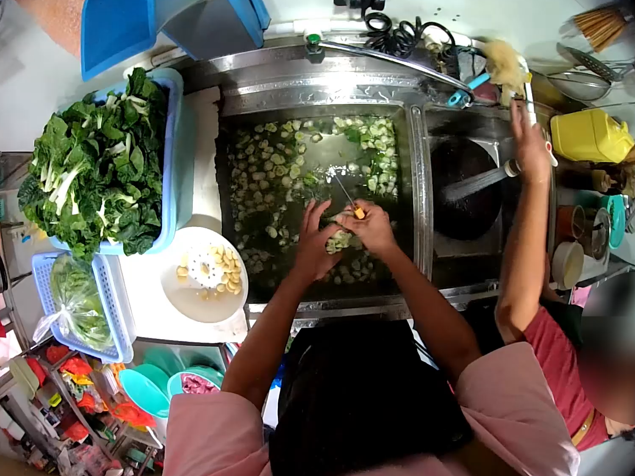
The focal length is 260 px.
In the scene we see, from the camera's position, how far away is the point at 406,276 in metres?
0.45

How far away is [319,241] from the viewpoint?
1.712ft

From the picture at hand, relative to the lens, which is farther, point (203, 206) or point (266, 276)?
point (266, 276)

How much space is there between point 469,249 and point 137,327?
113.8cm

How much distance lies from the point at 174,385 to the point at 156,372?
0.365 feet

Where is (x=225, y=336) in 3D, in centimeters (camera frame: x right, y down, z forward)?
(-23.1, 25.0, 59.7)

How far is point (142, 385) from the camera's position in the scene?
0.70 metres

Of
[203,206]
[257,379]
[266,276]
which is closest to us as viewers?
[257,379]

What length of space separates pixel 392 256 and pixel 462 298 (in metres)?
0.32

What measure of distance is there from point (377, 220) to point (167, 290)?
1.595 ft

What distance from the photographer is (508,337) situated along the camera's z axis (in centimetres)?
34.4

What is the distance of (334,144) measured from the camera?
77.7 cm

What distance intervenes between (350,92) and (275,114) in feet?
0.75

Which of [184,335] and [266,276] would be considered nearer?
[184,335]

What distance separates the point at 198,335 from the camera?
596 mm

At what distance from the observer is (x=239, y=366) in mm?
363

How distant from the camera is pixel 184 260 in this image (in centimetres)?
55.9

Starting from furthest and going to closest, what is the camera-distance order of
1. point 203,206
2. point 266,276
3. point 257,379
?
point 266,276 > point 203,206 > point 257,379

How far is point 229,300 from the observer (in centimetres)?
57.0

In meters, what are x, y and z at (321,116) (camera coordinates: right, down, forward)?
(0.014, -0.324, 0.645)

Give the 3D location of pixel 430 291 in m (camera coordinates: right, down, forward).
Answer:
(0.198, 0.092, 0.417)

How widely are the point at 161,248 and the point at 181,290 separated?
0.19 meters
